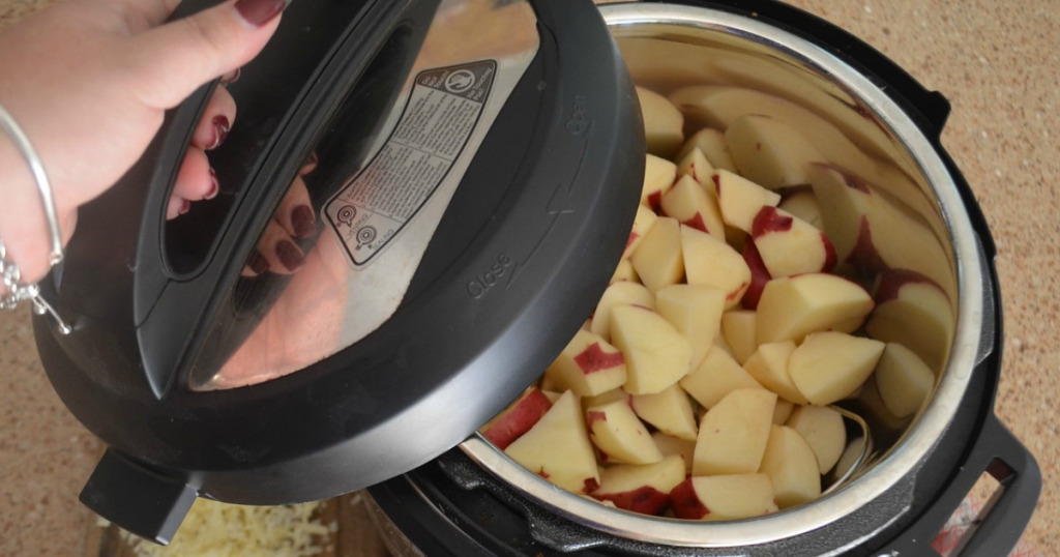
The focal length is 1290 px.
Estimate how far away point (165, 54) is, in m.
0.447
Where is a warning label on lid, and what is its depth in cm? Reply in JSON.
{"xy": [411, 158], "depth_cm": 51.4}
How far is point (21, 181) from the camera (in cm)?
43.7
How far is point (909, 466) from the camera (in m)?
0.524
